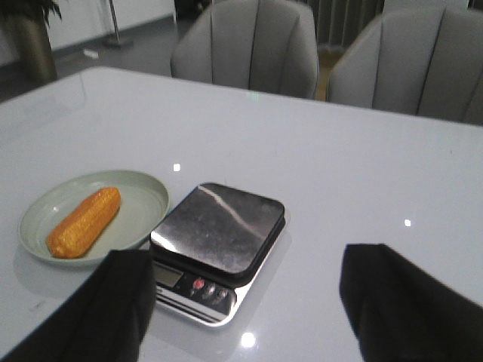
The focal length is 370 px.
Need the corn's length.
That's around 12.7 cm.

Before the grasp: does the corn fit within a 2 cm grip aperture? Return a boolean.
False

